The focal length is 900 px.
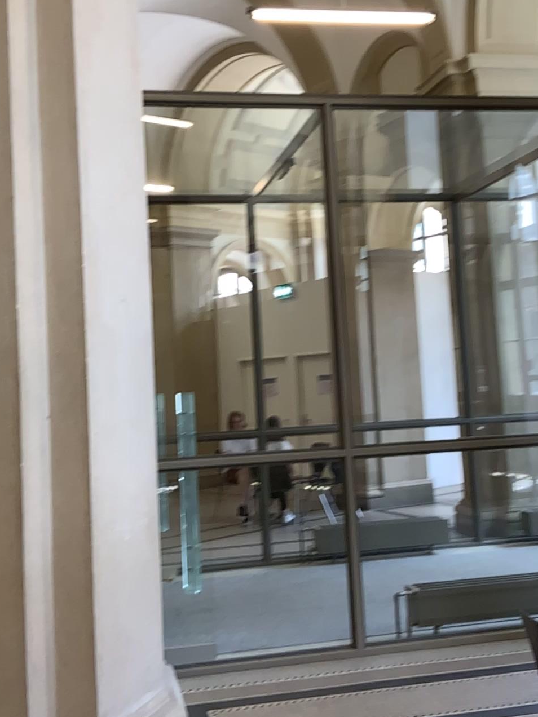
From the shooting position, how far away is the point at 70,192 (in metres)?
3.58

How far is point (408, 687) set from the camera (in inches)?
176

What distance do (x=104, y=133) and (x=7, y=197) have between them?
1.88 ft

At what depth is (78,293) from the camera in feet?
11.9

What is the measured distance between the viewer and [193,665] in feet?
16.0

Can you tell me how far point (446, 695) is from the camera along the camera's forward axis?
14.2 ft

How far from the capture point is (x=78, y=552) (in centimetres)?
354

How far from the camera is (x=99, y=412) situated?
144 inches

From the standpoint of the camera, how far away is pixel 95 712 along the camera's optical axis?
3.43 metres

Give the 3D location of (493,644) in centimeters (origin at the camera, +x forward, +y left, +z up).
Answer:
(499, -122, -156)

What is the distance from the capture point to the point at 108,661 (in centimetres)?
350

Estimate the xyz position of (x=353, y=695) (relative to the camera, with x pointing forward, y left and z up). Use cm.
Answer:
(440, -41, -160)

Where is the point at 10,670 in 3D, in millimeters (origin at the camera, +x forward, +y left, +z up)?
(3345, 927, -1119)
